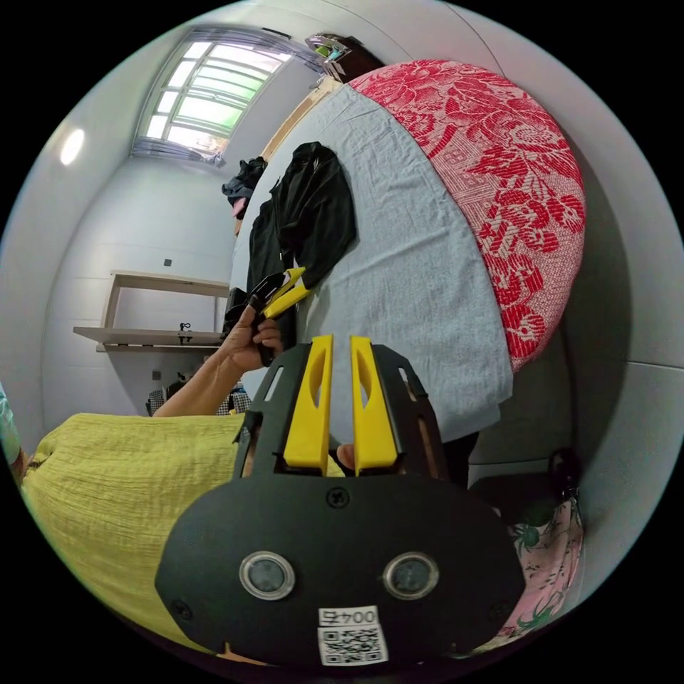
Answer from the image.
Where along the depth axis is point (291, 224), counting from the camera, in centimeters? It's about 66 cm away.
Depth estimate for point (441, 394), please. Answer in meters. Maybe 0.35 m.
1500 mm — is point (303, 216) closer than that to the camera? yes
